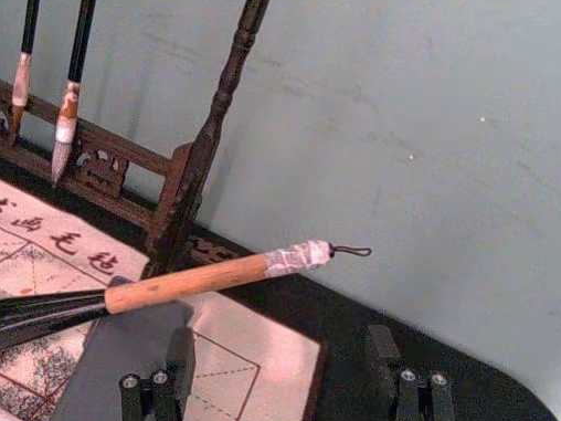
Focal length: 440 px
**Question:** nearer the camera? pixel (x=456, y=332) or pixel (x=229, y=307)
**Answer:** pixel (x=229, y=307)

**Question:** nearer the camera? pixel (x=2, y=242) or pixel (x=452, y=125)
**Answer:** Pixel (x=2, y=242) sits closer.

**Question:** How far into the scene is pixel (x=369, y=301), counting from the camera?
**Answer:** Maybe 45.4 centimetres.

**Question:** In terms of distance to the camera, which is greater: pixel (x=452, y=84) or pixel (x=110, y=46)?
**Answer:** The more distant is pixel (x=110, y=46).

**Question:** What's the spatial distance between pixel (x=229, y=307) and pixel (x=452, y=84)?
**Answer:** About 26.1 centimetres apart.

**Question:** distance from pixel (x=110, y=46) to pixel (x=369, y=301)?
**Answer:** 36.5 centimetres

